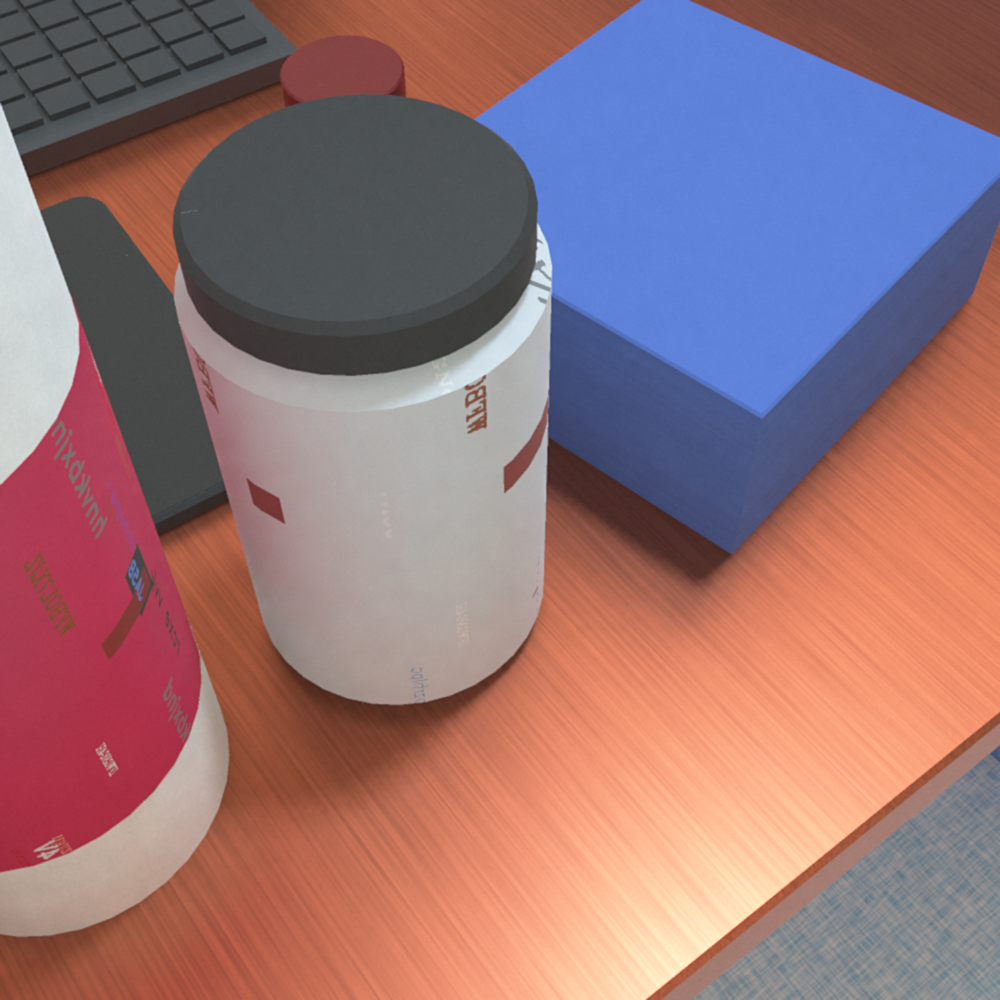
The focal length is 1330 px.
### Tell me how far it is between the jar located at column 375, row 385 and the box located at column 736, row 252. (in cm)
16.0 centimetres

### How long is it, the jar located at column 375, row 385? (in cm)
15.8 centimetres

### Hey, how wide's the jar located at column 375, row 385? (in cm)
7.8 centimetres

